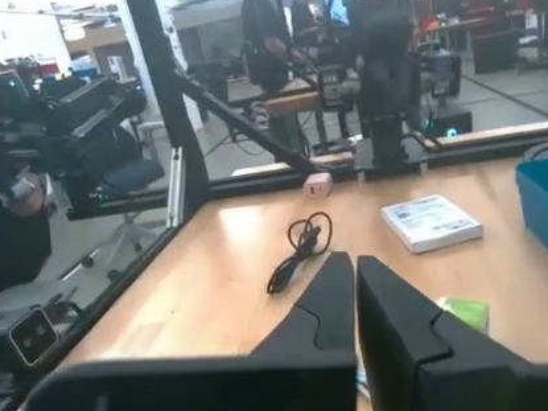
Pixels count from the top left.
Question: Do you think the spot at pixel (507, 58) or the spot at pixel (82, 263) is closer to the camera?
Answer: the spot at pixel (82, 263)

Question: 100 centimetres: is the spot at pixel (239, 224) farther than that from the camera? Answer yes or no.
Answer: no

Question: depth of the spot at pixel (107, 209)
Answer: 89.2 centimetres

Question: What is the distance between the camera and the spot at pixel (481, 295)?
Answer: 37.2 centimetres

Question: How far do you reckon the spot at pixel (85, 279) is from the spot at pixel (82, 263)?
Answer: 27.4 centimetres

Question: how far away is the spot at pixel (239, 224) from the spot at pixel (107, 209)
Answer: 34.7 centimetres

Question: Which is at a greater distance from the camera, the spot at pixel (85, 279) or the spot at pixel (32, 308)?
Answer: the spot at pixel (85, 279)

